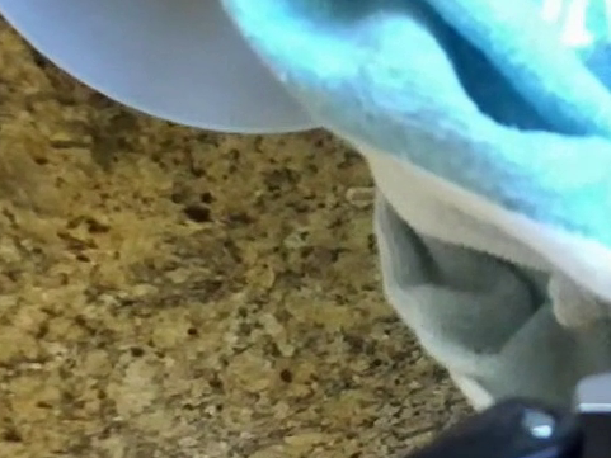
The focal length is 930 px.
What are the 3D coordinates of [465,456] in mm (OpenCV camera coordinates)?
(19, 28, 111)

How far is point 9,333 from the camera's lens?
52.1 cm

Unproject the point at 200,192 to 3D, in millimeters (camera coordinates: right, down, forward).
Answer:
(-47, -17, 456)

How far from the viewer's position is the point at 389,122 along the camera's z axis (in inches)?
5.30

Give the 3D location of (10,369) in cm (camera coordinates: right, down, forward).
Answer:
(-15.4, 7.6, 54.1)

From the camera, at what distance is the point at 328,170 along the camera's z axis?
0.446 m

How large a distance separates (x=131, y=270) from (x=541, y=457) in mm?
398

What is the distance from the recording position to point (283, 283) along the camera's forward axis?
0.498 m

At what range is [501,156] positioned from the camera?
13.1cm

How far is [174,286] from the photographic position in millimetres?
499

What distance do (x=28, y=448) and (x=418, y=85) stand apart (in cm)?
51.2

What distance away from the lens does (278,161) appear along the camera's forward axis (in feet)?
1.454

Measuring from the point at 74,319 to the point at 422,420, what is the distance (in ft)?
0.697

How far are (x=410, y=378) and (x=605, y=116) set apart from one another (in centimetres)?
43.2

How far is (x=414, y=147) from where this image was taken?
135 mm

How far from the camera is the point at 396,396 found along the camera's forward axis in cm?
56.4

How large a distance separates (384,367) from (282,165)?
0.521 feet
